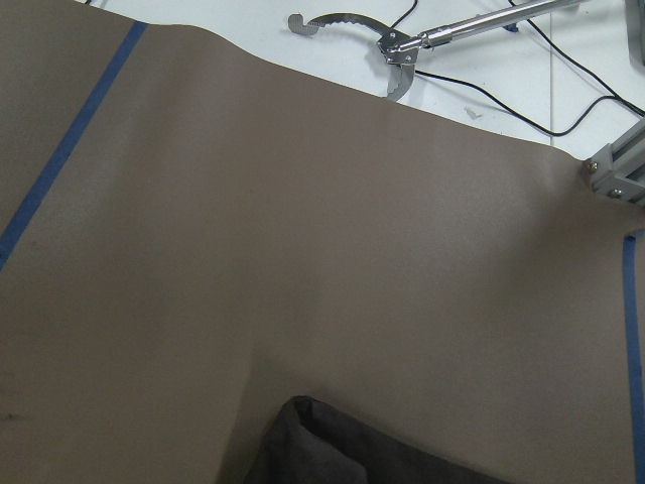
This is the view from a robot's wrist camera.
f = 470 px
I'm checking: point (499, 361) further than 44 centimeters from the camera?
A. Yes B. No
B

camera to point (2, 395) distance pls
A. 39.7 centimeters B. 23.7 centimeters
B

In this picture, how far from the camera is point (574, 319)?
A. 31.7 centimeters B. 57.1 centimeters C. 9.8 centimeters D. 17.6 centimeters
A

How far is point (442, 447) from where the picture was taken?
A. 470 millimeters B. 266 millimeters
B

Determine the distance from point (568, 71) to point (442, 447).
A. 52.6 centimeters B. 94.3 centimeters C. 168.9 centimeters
A

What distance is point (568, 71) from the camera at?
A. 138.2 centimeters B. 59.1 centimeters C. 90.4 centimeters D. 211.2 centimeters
B

